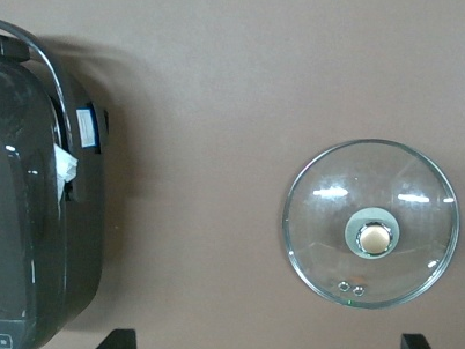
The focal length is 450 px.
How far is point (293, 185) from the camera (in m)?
0.61
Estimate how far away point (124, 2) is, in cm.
58.1
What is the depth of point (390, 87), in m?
0.58
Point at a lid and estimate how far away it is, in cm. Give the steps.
Pixel: (371, 207)
Endpoints: (283, 224), (458, 224)
Size in pixels = 458 − 283 = 175 px
Real size ≈ 23.8 cm
Distance = focal length × real size / size in pixels = 450 × 23.8 / 175 = 61.2 cm
